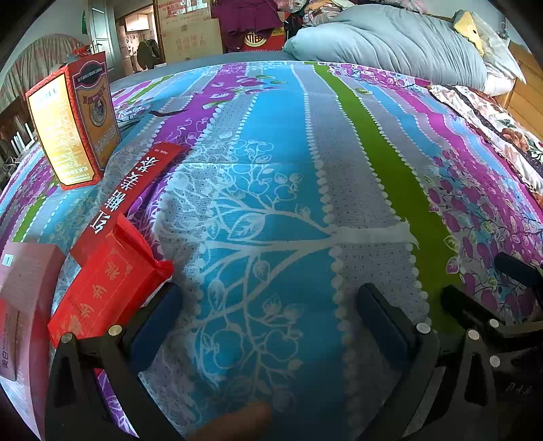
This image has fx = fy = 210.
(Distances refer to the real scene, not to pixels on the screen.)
Input: What's the length of the vector from pixel column 427, row 298 to pixel column 361, row 258?
Output: roughly 2.0 in
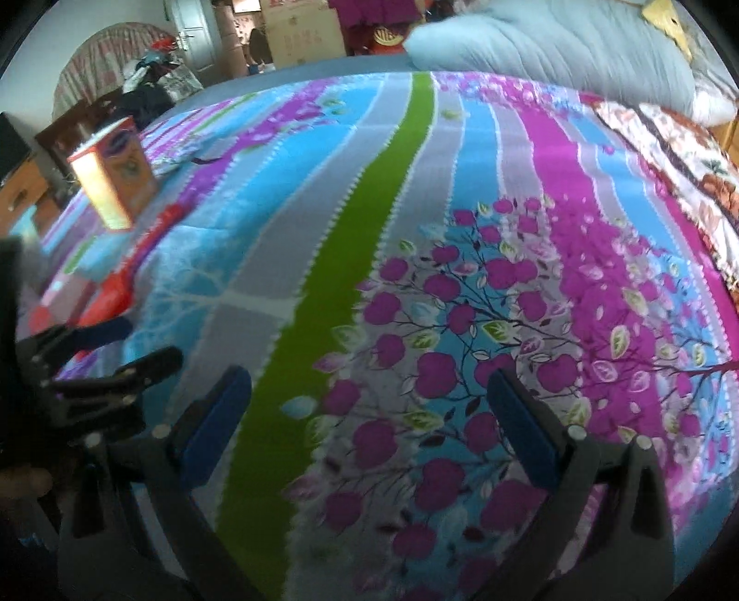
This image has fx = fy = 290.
Input: What's the length of the vector from pixel column 205, row 299 to pixel column 342, row 143?
Output: roughly 9.8 in
